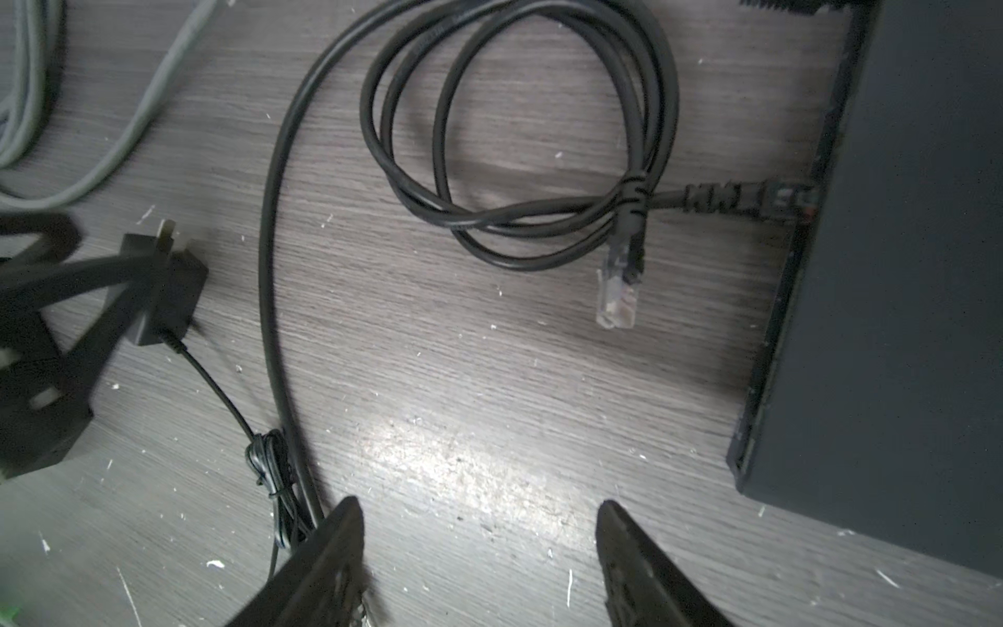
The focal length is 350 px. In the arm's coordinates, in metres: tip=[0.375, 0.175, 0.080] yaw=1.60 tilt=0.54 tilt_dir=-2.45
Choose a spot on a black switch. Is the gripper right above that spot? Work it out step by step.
Black switch: pixel (895, 272)
Spot straight below the gripper: (528, 430)
Gap right in the image ≈ 0.105 m
Gap up in the image ≈ 0.062 m
Image right, in the arm's axes = (cos(yaw), sin(yaw)) = (cos(1.60), sin(1.60)) = (-0.029, 1.000)
Image up, in the arm's axes = (-sin(yaw), cos(yaw)) = (-1.000, -0.029)
Move = gap right × image right + gap up × image up = 0.105 × (-0.029, 1.000) + 0.062 × (-1.000, -0.029) = (-0.065, 0.103) m
Goal = tip + move = (0.375, 0.175) + (-0.065, 0.103) = (0.310, 0.278) m
Distance to move = √((-0.065)² + 0.103²) = 0.122 m
Lined up (within 0.02 m)? 0.122 ≥ 0.02, so no
